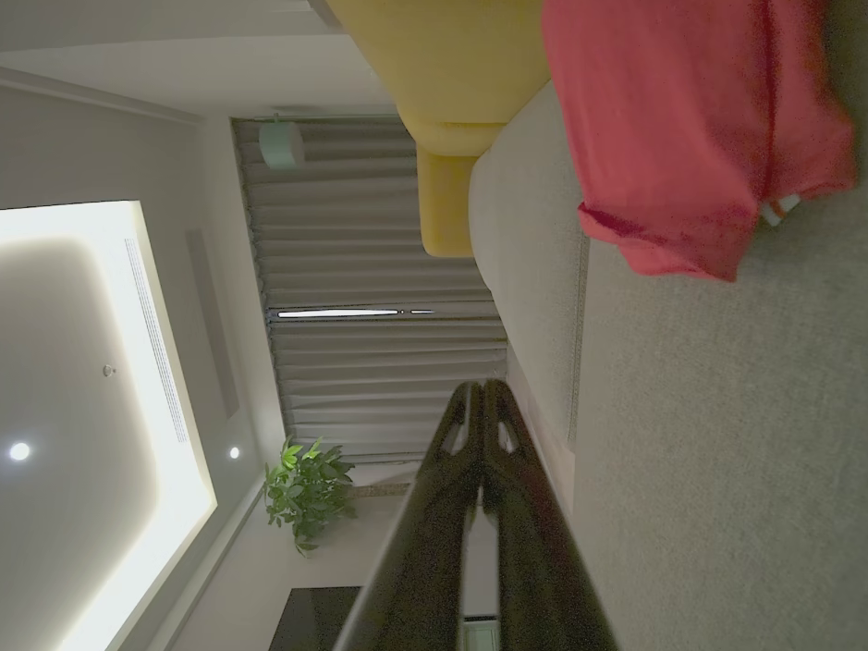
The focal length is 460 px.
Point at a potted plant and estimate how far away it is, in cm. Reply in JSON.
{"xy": [306, 485], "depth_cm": 334.0}
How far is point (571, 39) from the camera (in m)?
0.197
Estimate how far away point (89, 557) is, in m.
2.210
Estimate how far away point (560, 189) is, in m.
0.563
